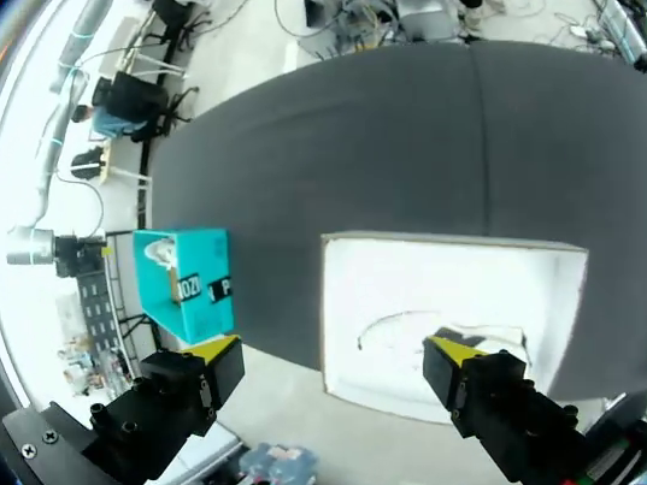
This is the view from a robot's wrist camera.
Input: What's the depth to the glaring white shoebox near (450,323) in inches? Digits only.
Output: 14.4
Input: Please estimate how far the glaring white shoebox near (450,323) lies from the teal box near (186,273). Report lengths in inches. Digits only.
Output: 22.0
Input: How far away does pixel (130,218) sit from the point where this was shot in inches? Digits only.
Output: 100.8
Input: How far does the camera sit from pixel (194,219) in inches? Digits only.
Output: 28.8
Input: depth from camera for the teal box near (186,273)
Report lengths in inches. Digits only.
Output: 21.0
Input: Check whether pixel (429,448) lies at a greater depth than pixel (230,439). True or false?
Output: false
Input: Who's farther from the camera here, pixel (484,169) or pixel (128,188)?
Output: pixel (128,188)
